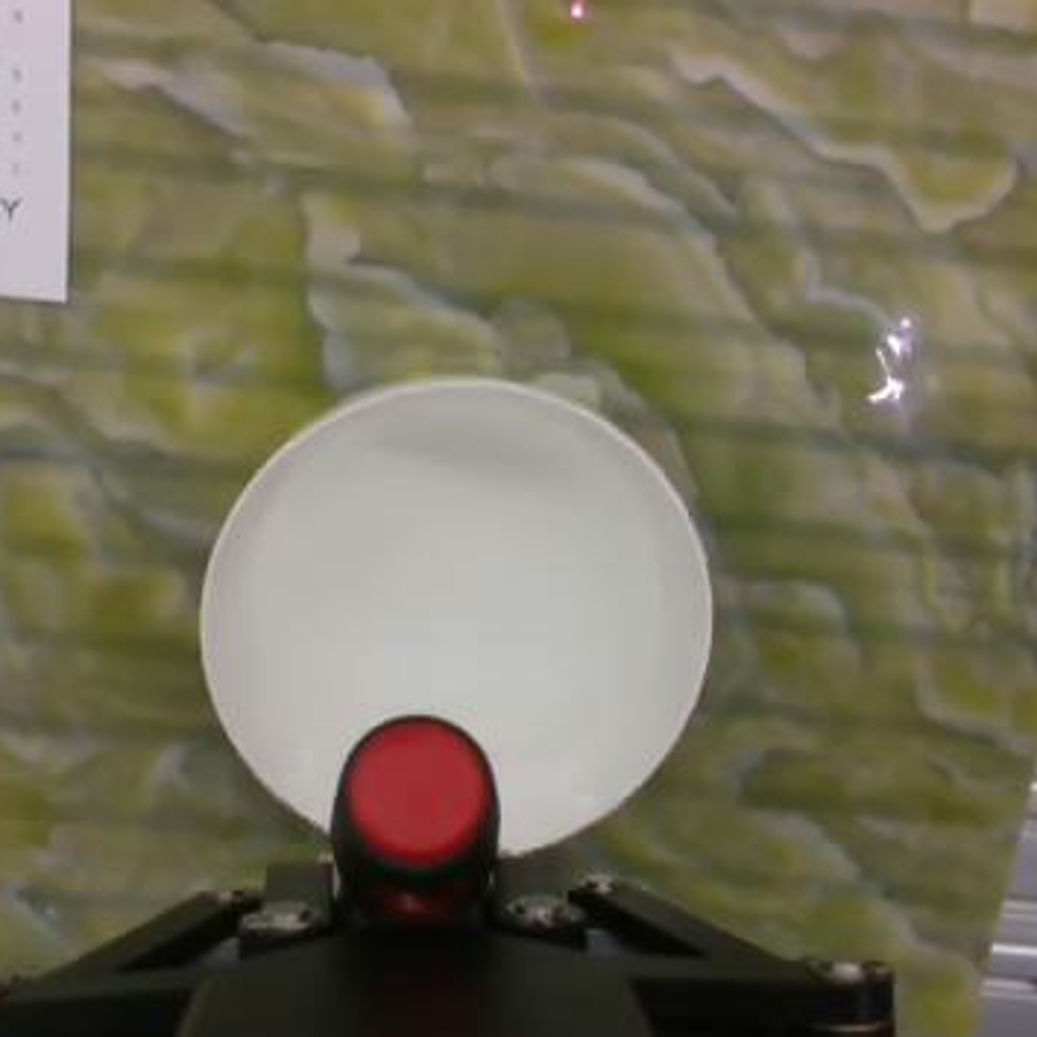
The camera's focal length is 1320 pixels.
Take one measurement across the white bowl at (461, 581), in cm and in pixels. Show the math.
Physical size ~ 18.3 cm
Edge pixels: (205, 577), (710, 642)
Apparent size = sqrt((710 - 205)**2 + (642 - 577)**2) = 509 px
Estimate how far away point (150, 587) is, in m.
0.552
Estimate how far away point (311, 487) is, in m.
0.504
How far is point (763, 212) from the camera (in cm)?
52.0
